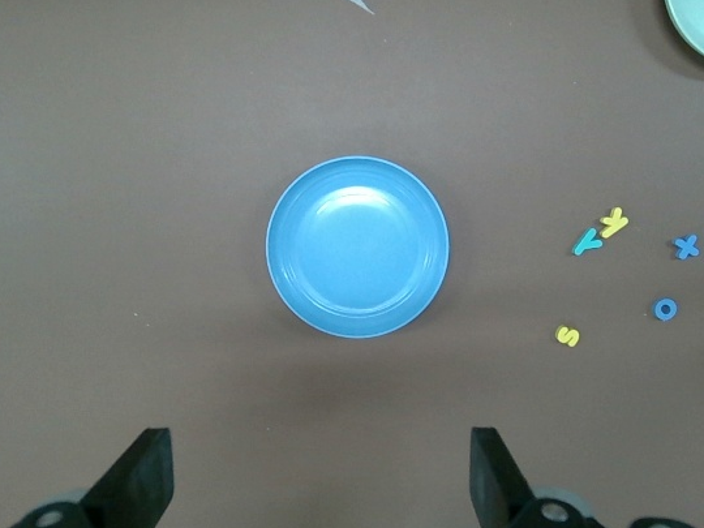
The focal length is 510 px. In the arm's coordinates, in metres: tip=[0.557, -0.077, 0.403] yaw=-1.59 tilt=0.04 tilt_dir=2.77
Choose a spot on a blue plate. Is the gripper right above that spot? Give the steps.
Blue plate: pixel (357, 236)
Going straight down, the gripper lands at: (350, 258)
Gap right in the picture ≈ 0.009 m
Gap up in the picture ≈ 0.024 m
Picture right, in the arm's axes = (cos(yaw), sin(yaw)) = (cos(-1.59), sin(-1.59)) = (-0.019, -1.000)
Picture up, in the arm's axes = (-sin(yaw), cos(yaw)) = (1.000, -0.019)
Move = gap right × picture right + gap up × picture up = 0.009 × (-0.019, -1.000) + 0.024 × (1.000, -0.019) = (0.024, -0.009) m
Target = tip + move = (0.557, -0.077) + (0.024, -0.009) = (0.581, -0.086) m
Length of the move = √(0.024² + (-0.009)²) = 0.026 m
Lined up (within 0.02 m)? 0.026 ≥ 0.02, so no
